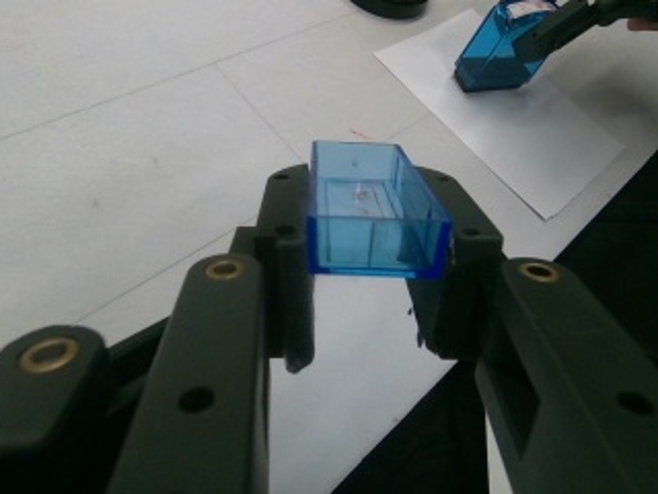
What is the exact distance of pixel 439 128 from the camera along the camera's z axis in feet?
0.871

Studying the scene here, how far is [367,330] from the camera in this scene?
0.641 feet

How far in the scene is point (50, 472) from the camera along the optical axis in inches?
1.83

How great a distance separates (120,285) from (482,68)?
0.772 feet

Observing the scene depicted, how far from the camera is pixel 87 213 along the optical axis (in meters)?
0.188

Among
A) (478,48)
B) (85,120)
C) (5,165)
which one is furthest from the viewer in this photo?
(478,48)

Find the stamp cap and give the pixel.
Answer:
(375, 210)

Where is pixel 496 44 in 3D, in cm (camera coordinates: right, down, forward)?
(9.9, -11.9, 26.2)

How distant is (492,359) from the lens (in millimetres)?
84

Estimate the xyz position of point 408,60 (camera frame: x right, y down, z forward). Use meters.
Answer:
(0.051, -0.120, 0.288)

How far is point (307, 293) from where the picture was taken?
8.6 cm

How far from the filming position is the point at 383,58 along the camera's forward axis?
0.929 ft

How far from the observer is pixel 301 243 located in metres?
0.082

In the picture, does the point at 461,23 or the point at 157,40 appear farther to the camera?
the point at 461,23

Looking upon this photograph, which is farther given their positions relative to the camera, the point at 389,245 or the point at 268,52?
the point at 268,52

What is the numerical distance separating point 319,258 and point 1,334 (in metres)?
0.139

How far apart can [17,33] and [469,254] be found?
25.4 centimetres

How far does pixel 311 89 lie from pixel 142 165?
0.105 m
